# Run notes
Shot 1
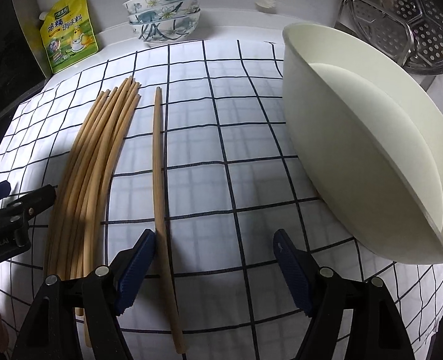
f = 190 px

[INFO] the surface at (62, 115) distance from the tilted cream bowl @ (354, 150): 29.8 centimetres
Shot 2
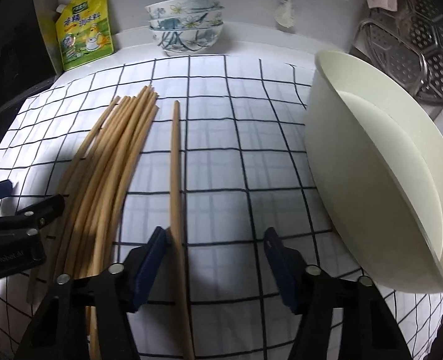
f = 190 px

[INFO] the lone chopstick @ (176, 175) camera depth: 14.6 centimetres
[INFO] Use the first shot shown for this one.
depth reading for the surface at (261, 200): 13.5 centimetres
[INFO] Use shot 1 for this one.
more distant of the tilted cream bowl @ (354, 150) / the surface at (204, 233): the surface at (204, 233)
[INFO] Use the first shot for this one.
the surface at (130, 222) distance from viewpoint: 12.3 centimetres
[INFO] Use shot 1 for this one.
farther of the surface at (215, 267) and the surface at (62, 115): the surface at (62, 115)
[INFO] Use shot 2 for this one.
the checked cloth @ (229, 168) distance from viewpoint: 15.4 centimetres
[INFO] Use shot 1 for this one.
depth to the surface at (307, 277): 7.0 centimetres
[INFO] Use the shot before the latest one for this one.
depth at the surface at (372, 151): 6.4 centimetres
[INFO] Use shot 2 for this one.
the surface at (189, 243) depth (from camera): 12.1 centimetres
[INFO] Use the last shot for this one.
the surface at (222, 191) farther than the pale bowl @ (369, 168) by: 6.7 centimetres
